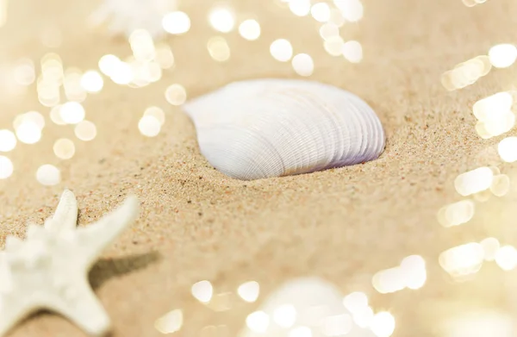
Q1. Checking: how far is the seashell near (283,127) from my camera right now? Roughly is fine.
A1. Maybe 197 mm.

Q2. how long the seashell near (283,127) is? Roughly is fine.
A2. It measures roughly 50 mm.

